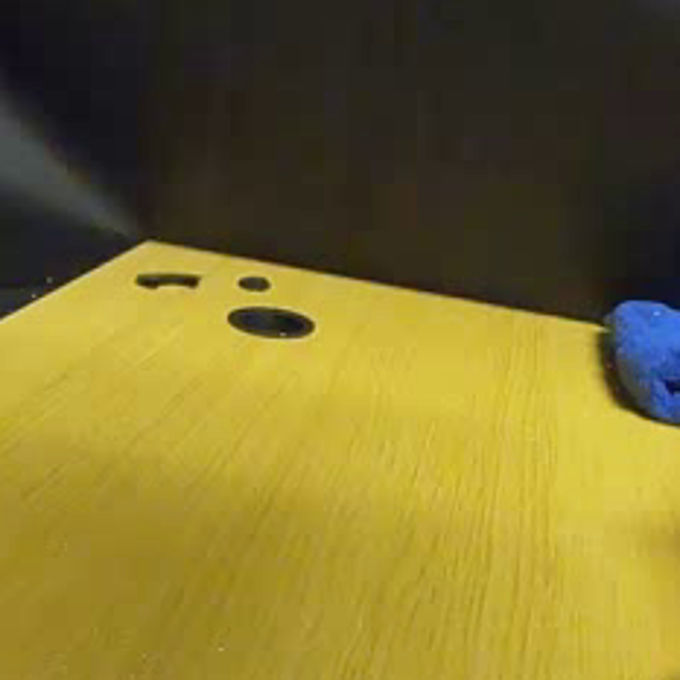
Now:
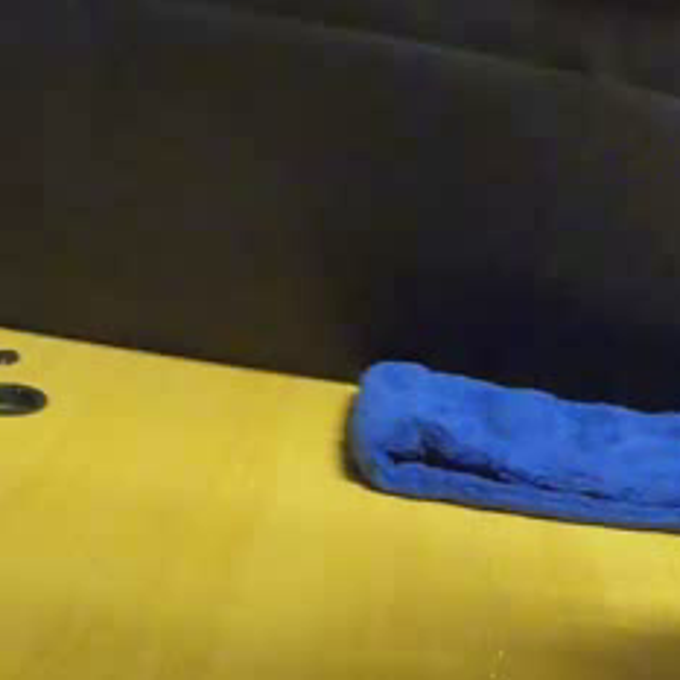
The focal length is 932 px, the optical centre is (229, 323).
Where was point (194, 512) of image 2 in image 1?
[493, 435]
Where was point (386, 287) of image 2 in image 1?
[651, 225]
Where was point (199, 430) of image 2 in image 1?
[471, 361]
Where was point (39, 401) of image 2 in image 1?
[304, 325]
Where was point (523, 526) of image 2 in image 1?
out of view
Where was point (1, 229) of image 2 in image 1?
[264, 157]
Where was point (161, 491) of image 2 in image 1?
[456, 416]
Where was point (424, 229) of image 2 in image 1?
out of view
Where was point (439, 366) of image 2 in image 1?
out of view
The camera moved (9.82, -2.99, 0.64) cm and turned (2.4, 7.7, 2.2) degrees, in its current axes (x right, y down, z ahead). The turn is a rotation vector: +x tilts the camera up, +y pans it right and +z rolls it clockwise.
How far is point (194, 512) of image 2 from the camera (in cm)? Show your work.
In image 1: (493, 435)
Lens distortion: too large to triangulate
Estimated depth ≈ 49.3 cm
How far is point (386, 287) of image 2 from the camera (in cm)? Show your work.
In image 1: (651, 225)
Lens distortion: too large to triangulate
Estimated depth ≈ 63.8 cm
